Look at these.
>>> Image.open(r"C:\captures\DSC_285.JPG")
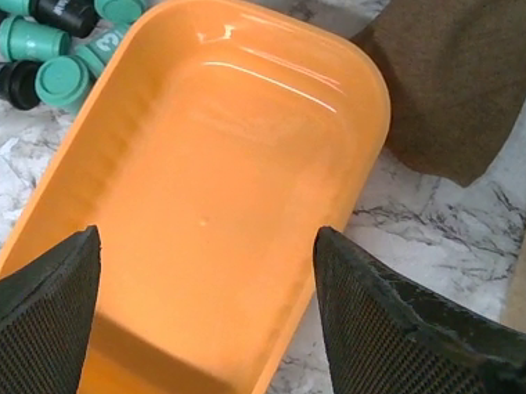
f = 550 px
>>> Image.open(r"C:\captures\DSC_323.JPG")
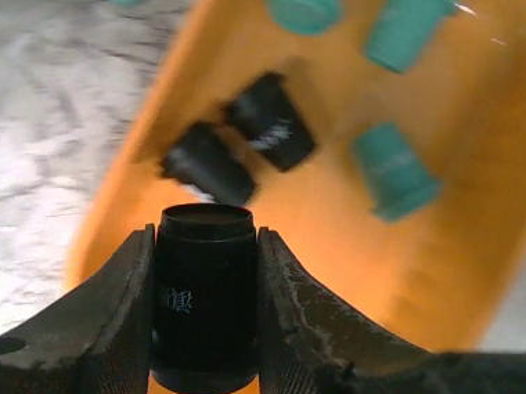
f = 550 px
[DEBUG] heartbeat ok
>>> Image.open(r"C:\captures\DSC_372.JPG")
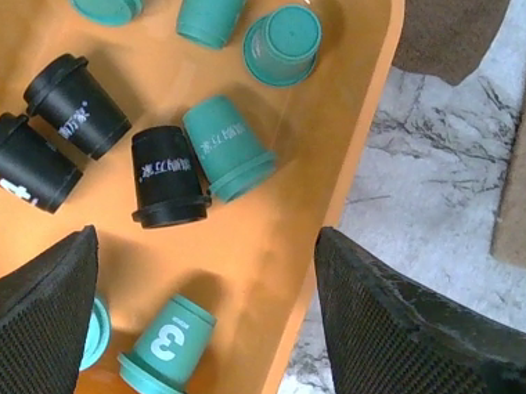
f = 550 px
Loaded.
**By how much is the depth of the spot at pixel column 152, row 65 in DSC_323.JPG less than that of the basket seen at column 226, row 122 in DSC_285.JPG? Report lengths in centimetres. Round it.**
10cm

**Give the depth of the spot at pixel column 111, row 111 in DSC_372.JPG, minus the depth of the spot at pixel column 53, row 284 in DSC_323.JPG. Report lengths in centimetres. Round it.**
-4cm

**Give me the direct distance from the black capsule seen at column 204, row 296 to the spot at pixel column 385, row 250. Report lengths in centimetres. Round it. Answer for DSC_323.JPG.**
18cm

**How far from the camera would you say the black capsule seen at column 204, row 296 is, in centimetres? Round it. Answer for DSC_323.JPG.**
13cm

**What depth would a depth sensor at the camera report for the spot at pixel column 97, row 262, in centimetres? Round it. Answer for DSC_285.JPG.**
14cm

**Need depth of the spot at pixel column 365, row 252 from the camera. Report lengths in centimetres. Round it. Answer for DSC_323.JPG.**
29cm

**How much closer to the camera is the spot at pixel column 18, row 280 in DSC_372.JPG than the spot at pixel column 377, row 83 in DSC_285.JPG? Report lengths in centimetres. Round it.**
20cm

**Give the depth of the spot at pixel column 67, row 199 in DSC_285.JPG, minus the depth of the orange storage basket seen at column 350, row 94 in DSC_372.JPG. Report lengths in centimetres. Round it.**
9cm

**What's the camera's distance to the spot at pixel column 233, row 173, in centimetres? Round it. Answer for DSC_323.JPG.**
25cm

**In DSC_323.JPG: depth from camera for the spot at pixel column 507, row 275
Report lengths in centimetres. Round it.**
23cm

